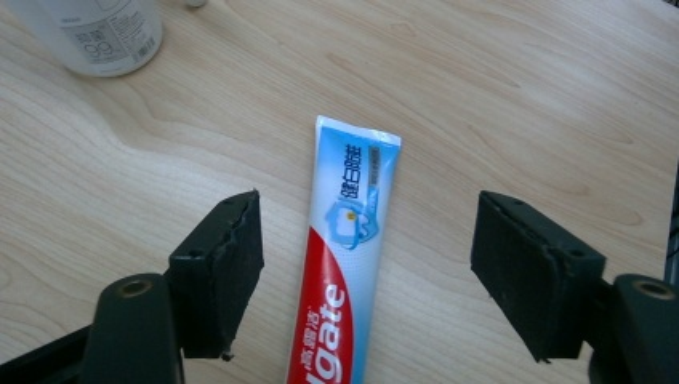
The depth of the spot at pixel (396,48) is 26.8 centimeters.
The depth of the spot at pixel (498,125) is 25.7 centimeters.
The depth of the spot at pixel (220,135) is 22.5 centimeters.
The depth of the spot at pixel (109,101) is 22.3 centimeters.
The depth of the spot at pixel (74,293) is 18.3 centimeters.
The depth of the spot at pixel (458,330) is 20.4 centimeters.
